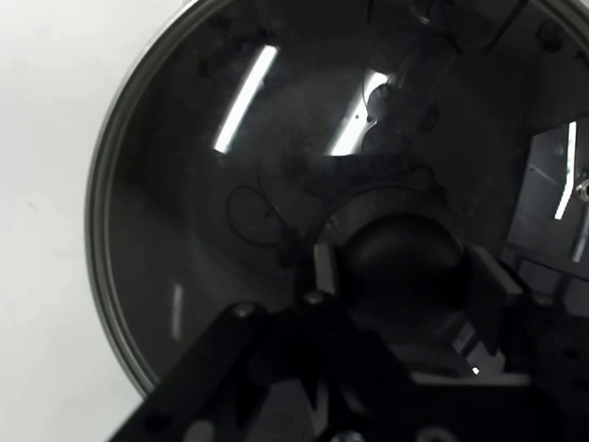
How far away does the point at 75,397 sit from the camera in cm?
35.0

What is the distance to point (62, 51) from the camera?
312 mm

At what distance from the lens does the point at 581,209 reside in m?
0.209

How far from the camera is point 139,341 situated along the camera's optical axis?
21.7cm

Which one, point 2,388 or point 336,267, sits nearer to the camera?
point 336,267

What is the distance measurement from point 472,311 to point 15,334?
12.92 inches

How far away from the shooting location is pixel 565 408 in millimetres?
78

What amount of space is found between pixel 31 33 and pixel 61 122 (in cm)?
5.9

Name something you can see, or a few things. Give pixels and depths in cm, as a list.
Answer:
- vent (588, 190): 20.8 cm
- knob (402, 247): 16.0 cm

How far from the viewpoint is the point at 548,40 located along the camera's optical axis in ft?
0.665

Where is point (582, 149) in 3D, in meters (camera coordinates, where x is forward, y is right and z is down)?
(0.208, 0.134, -0.033)

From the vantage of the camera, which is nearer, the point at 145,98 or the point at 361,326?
the point at 361,326

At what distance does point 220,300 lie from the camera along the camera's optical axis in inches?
9.66

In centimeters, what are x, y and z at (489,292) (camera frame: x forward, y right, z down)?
(13.9, 6.0, 2.2)

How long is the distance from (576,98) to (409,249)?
121mm

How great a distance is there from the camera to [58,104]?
31.7 centimetres

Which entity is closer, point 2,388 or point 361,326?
point 361,326

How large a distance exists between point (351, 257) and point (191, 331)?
0.112m
